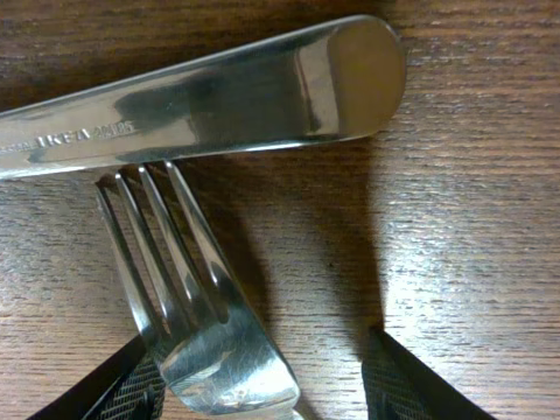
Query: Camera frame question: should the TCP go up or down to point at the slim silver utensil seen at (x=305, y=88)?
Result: up
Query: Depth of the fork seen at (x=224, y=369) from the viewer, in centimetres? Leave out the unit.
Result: 8.2
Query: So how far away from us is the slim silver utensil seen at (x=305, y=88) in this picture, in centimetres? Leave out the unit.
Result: 6.2
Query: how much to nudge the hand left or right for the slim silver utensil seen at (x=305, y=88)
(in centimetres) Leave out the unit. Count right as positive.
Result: +0.7
